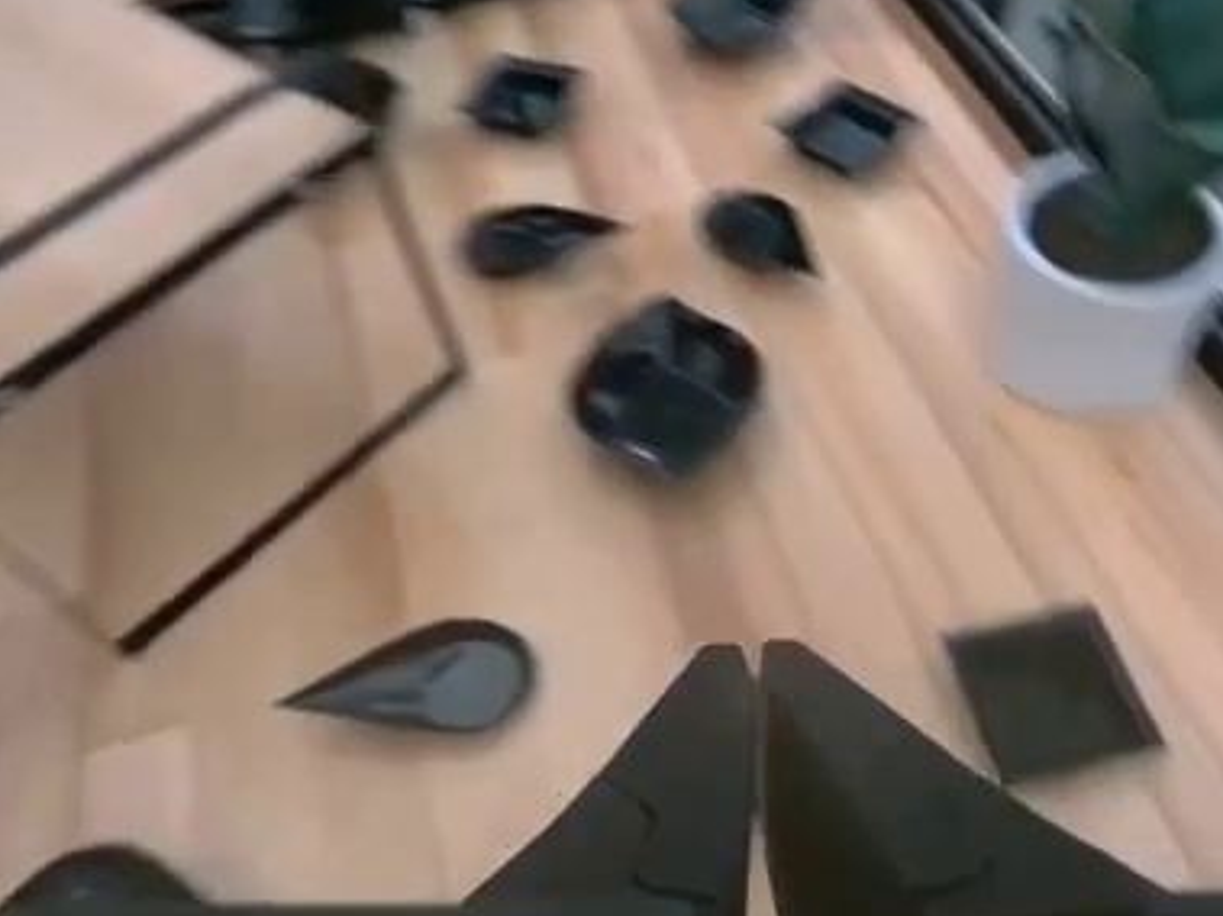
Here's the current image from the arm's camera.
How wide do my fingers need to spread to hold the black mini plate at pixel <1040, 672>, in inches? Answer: The true width of the black mini plate at pixel <1040, 672> is 2.3 inches.
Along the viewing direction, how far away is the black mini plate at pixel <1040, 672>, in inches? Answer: Seen from the camera, the black mini plate at pixel <1040, 672> lies at a depth of 15.6 inches.
